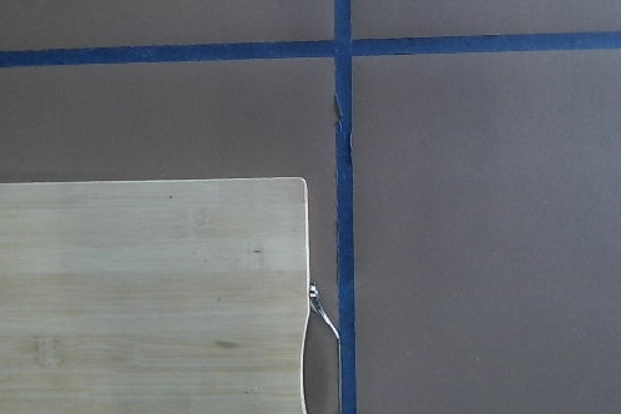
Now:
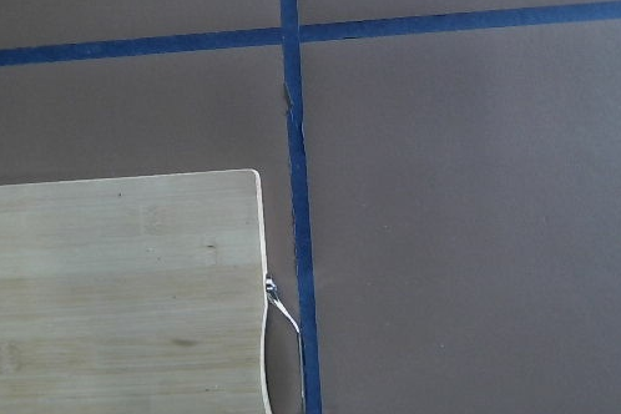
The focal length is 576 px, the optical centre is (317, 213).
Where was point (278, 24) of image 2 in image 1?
[331, 37]
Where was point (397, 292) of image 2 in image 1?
[436, 304]
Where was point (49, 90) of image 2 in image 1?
[103, 91]
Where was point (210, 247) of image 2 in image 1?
[256, 252]
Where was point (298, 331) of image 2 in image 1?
[338, 337]
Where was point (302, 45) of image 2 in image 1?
[354, 58]
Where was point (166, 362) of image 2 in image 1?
[207, 363]
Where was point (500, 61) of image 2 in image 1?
[547, 83]
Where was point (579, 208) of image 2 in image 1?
[618, 230]
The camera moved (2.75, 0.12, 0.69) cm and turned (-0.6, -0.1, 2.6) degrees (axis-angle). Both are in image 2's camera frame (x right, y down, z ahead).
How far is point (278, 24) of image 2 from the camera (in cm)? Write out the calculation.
Same point in image 1: (331, 37)
Lens distortion: small
Corrected for the turn = (331, 37) rotated by (0.6, 0.1, -2.6) degrees = (324, 30)
Shift in x = 324 - 278 = 46 px
Pixels from centre = 324 - 317 = 7 px
Depth = (focal length · move right - pixels from centre · move ahead) / shift = (576 · 2.75 - 7 · 0.69) / 46 = (1584 - 4.83) / 46 = 1579.17 / 46 = 34.3 cm
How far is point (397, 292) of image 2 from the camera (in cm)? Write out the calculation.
Same point in image 1: (436, 304)
Lens distortion: small
Corrected for the turn = (436, 304) rotated by (0.6, 0.1, -2.6) degrees = (441, 292)
Shift in x = 441 - 397 = 44 px
Pixels from centre = 441 - 317 = 124 px
Depth = (focal length · move right - pixels from centre · move ahead) / shift = (576 · 2.75 - 124 · 0.69) / 44 = (1584 - 85.56) / 44 = 1498.44 / 44 = 34.1 cm
